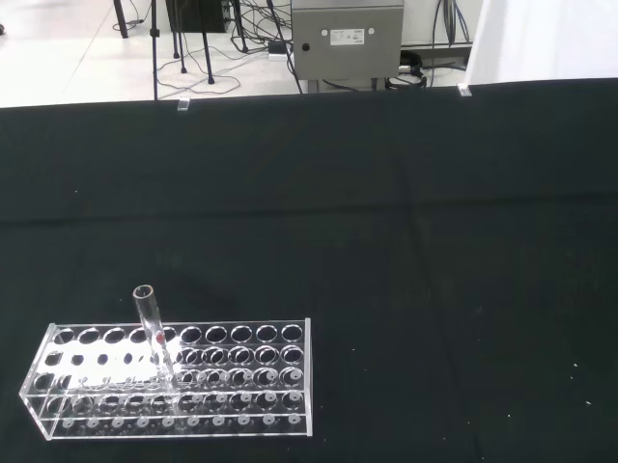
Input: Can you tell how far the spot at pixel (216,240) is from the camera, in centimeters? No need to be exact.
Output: Approximately 77 cm
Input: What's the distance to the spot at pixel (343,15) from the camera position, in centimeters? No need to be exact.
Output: Approximately 210 cm
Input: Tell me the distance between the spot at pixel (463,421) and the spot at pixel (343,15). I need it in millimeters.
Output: Approximately 1811 mm
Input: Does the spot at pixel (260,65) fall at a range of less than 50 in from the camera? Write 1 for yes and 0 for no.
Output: 0
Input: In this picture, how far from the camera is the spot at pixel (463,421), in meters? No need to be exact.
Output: Approximately 0.56 m
